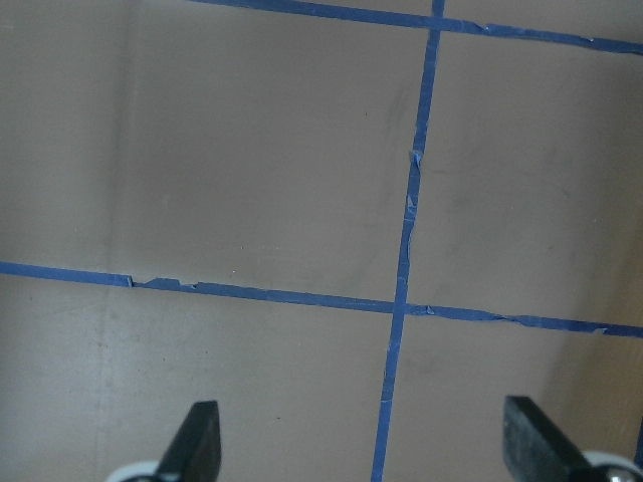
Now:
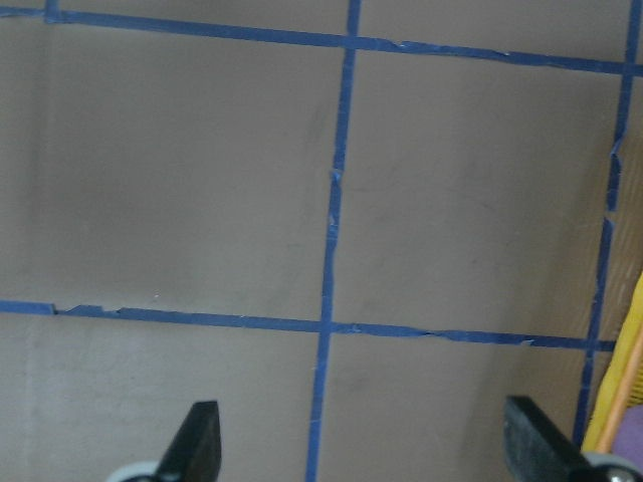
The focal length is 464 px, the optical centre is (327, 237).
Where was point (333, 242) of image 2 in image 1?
[410, 223]
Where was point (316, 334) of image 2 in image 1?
[390, 315]
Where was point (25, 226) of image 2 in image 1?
[107, 198]
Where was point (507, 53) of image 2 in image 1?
[592, 39]
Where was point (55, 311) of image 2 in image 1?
[133, 283]
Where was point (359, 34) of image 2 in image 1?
[444, 16]
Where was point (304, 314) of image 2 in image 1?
[379, 295]
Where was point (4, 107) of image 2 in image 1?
[92, 80]
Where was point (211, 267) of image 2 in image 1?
[288, 245]
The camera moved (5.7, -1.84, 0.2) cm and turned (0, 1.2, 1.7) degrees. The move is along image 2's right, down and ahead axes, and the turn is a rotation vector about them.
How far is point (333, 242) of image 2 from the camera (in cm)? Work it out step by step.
In image 1: (410, 223)
Lens distortion: small
Corrected for the turn = (410, 223) rotated by (0, -1.2, -1.7) degrees = (400, 221)
Parallax in x = 400 − 333 = 67 px
Pixels from centre = 400 − 327 = 73 px
Depth = (focal length × move right − pixels from centre × move ahead) / parallax = (464 × 5.7 − 73 × 0.2) / 67 = (2644.8 − 14.6) / 67 = 2630.2 / 67 = 39.3 cm
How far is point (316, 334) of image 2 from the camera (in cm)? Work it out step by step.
In image 1: (390, 315)
Lens distortion: small
Corrected for the turn = (390, 315) rotated by (0, -1.2, -1.7) degrees = (382, 313)
Parallax in x = 382 − 316 = 66 px
Pixels from centre = 382 − 327 = 55 px
Depth = (focal length × move right − pixels from centre × move ahead) / parallax = (464 × 5.7 − 55 × 0.2) / 66 = (2644.8 − 11) / 66 = 2633.8 / 66 = 39.9 cm
